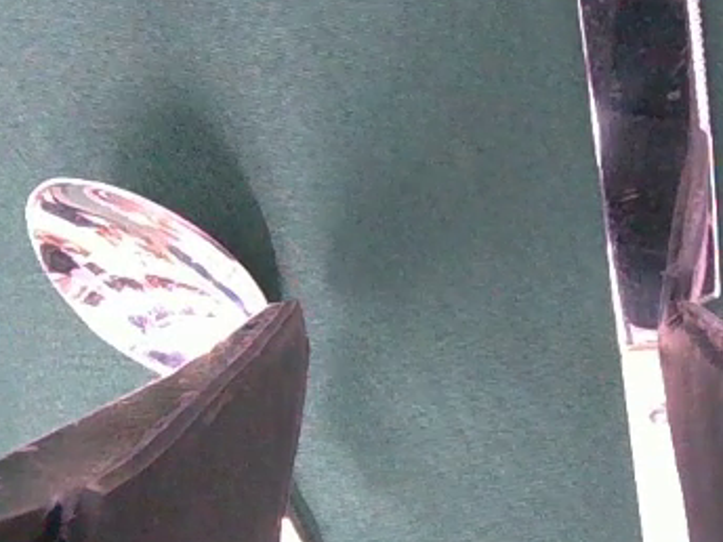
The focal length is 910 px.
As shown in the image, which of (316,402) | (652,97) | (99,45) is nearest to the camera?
(652,97)

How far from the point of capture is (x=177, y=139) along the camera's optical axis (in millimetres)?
161

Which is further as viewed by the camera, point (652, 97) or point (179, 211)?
point (179, 211)

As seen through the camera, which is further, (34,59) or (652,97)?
(34,59)

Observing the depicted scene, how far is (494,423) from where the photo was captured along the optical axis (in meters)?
0.172

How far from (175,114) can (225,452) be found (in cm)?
7.1

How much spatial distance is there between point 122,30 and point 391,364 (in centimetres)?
7.5

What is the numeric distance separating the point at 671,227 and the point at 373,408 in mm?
67

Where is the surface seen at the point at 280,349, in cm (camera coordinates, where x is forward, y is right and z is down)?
(13.3, -1.1, 1.1)

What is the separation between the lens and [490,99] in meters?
0.143

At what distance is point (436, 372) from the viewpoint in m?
0.170

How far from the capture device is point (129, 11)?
152 mm

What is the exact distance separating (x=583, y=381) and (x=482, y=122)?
52 mm

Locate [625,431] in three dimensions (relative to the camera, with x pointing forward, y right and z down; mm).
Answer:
(165, 49, 30)

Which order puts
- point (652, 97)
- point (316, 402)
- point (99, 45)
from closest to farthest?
point (652, 97)
point (99, 45)
point (316, 402)

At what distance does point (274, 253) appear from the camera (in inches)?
6.55

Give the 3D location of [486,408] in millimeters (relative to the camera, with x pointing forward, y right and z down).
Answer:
(170, 24, 26)

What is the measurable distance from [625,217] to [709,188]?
0.047ft

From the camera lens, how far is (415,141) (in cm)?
14.9

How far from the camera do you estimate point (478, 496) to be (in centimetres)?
18.1

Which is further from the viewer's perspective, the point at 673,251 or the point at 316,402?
the point at 316,402

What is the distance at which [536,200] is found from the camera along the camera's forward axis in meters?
0.148
